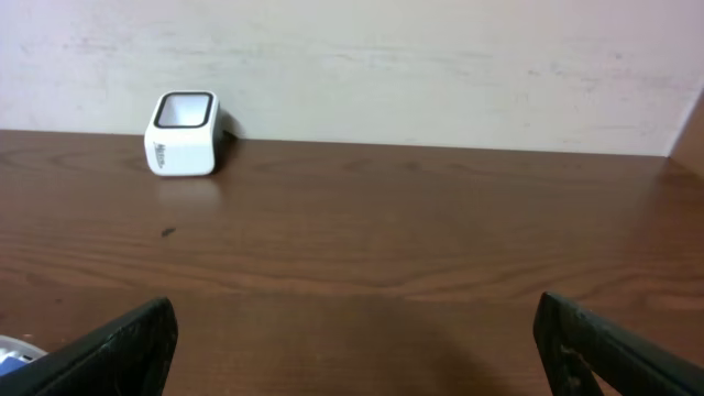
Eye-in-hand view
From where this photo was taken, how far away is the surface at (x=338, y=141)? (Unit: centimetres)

61.0 cm

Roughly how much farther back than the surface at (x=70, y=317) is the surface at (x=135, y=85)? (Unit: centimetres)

28.0 cm

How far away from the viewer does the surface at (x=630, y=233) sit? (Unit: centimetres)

41.6 cm

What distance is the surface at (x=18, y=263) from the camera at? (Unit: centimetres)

33.9 cm

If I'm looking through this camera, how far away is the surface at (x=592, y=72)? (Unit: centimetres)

54.3 cm

